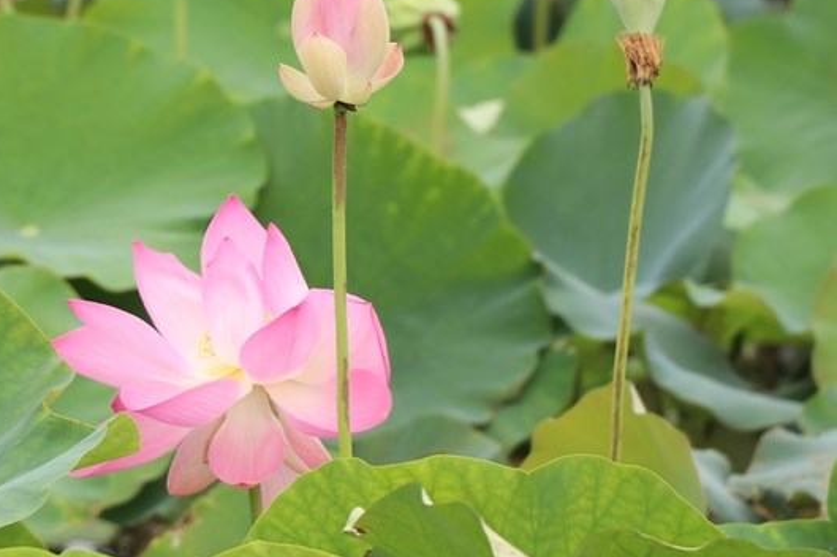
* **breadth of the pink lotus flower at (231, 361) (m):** 0.21
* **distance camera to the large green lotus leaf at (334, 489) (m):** 1.74
